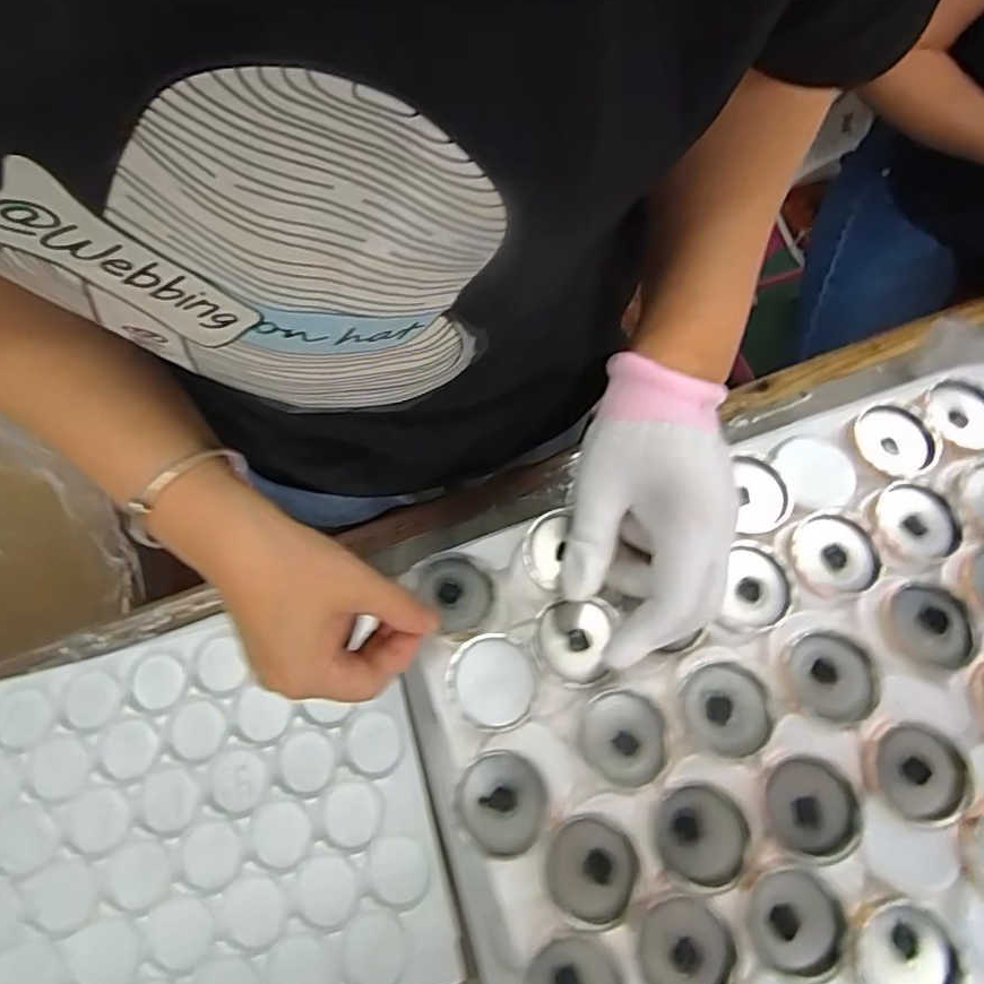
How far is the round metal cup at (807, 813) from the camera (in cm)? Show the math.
Opposite edges: (812, 757), (812, 857)
Real span ≈ 5.0 cm
Span in pixels = 857 - 757 = 100 px
Focal length ≈ 630 px
Depth = focal length · real span / span in pixels = 630 · 5.0 / 100 = 31.5 cm
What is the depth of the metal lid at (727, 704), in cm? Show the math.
Opposite edges: (728, 661), (728, 757)
Real span ≈ 5.0 cm
Span in pixels = 757 - 661 = 96 px
Depth = focal length · real span / span in pixels = 630 · 5.0 / 96 = 32.8 cm
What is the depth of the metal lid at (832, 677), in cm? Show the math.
Opposite edges: (832, 631), (832, 723)
Real span ≈ 4.8 cm
Span in pixels = 723 - 631 = 92 px
Depth = focal length · real span / span in pixels = 630 · 4.8 / 92 = 32.9 cm
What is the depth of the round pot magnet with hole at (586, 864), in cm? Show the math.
Opposite edges: (592, 815), (592, 924)
Real span ≈ 5.3 cm
Span in pixels = 924 - 815 = 109 px
Depth = focal length · real span / span in pixels = 630 · 5.3 / 109 = 30.6 cm
